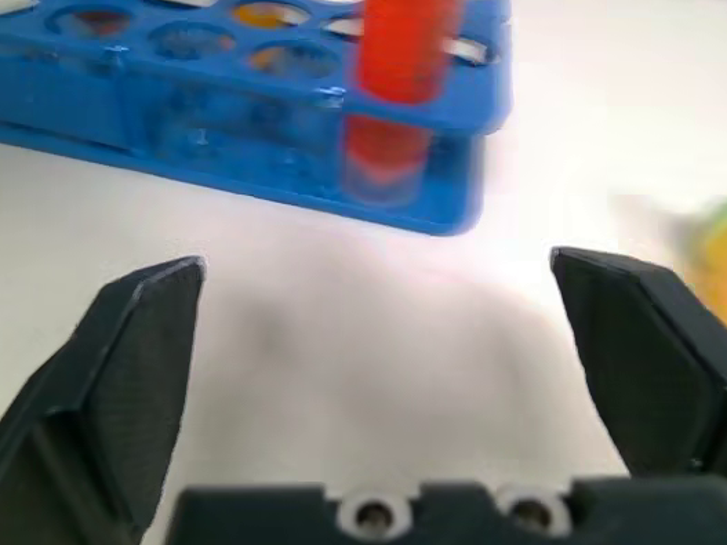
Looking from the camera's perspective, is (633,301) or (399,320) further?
(399,320)

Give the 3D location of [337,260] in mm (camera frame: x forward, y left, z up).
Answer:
(176, 8, 4)

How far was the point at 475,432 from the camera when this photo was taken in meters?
0.139

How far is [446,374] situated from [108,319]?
10.0cm

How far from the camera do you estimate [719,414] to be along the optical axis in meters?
0.064

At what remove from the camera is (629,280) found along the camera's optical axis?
82 mm

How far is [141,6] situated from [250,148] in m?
0.063

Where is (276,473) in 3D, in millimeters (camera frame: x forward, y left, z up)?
(126, 20, -47)

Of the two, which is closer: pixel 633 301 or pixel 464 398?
pixel 633 301

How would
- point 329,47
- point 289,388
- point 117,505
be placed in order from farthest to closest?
point 329,47 > point 289,388 > point 117,505

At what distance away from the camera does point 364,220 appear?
7.53 inches

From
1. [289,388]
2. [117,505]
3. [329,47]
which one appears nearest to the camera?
[117,505]

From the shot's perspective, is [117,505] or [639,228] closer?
[117,505]

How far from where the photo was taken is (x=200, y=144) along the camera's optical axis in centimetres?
20.0

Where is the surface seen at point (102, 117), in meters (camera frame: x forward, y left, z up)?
(0.184, 0.091, 0.054)

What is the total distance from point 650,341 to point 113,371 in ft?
0.230

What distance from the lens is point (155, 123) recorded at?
0.194 metres

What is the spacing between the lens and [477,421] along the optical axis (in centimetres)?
14.1

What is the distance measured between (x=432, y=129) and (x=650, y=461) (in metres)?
0.115

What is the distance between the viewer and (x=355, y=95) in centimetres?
16.6

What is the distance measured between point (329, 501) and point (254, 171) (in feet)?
0.515

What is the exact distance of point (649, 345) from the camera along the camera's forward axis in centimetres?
7.6
